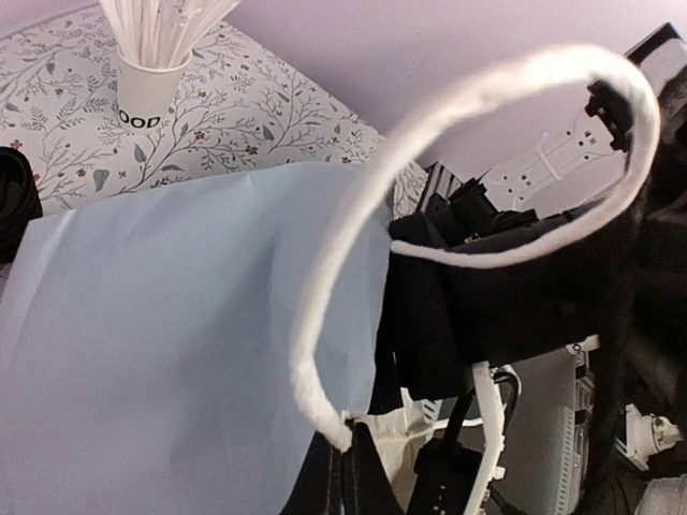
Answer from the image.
Input: Tell me how far into the scene pixel (547, 494) sits, measured from the camera. Tell me briefly.
Output: 17.6in.
Input: Given 7in, is pixel (620, 317) nearer the camera than that? Write 1 for yes and 0 for no.
Output: 1
Input: depth of pixel (75, 98)
Answer in a sentence.
Output: The camera is 14.3in from pixel (75, 98).
